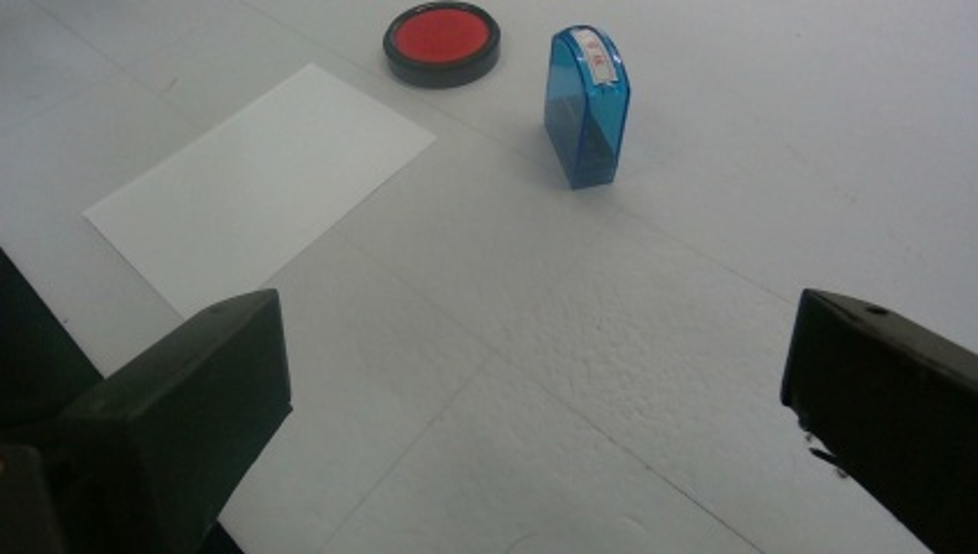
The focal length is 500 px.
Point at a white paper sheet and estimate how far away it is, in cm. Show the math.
Pixel: (224, 211)
Endpoints: (138, 270), (386, 109)
Span in pixels = √((386 − 138)² + (270 − 109)²) = 296 px
True span ≈ 14.6 cm
Distance from the camera = focal length × true span ÷ span in pixels = 500 × 14.6 ÷ 296 = 24.7 cm
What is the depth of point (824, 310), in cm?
8.1
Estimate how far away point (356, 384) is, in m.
0.194
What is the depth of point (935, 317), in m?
0.197
